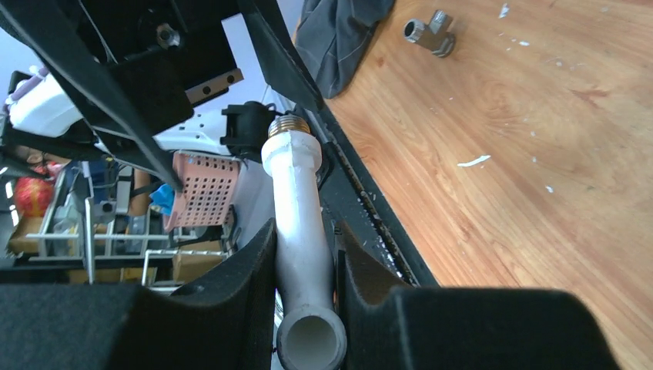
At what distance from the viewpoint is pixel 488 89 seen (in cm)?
30.2

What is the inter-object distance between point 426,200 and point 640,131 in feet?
0.590

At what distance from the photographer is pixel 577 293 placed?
0.227 meters

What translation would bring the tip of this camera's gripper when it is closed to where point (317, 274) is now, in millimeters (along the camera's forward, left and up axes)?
(-39, -4, -11)

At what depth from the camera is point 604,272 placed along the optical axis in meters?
0.216

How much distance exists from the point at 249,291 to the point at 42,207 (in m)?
4.783

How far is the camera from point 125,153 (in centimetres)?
20.9

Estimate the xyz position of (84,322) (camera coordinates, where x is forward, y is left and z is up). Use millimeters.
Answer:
(31, 23, -13)

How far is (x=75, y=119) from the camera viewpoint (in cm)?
41.2

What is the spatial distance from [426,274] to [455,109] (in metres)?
0.173

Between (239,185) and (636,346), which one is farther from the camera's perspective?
(239,185)

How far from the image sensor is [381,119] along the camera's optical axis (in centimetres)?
43.2

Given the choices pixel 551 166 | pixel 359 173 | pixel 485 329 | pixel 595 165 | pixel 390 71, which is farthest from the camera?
pixel 359 173

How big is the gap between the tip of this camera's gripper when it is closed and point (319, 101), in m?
0.085

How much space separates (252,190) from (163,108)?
2.106 feet

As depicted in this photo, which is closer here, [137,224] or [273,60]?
[273,60]

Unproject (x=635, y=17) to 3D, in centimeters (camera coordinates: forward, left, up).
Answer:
(21.5, -20.4, 10.8)

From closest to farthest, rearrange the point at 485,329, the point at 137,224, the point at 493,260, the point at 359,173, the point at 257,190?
1. the point at 485,329
2. the point at 493,260
3. the point at 359,173
4. the point at 257,190
5. the point at 137,224

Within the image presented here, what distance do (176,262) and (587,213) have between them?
3.940 metres

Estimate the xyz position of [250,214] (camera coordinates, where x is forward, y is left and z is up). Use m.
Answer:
(0.855, 0.187, -0.081)

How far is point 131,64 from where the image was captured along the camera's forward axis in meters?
0.201

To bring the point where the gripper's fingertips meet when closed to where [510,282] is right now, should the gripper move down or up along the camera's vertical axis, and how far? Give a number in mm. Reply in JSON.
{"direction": "down", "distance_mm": 62}

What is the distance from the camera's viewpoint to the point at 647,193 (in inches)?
7.94

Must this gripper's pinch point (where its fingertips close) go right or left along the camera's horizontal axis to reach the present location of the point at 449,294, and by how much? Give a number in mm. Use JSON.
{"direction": "right", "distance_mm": 19}

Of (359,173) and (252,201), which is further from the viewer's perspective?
(252,201)

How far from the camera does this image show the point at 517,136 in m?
0.274

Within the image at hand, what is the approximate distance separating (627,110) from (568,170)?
0.163 ft
